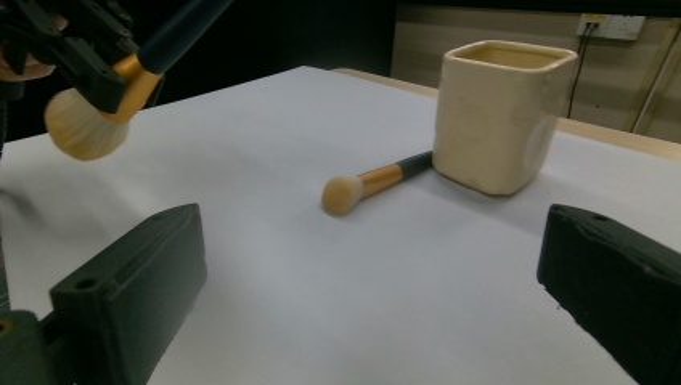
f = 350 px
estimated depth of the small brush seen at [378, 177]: 11.9 inches
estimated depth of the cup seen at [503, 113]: 10.0 inches
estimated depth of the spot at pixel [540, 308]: 8.0 inches
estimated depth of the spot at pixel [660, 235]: 9.8 inches
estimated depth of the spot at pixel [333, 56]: 50.1 inches
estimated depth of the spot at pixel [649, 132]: 47.5 inches
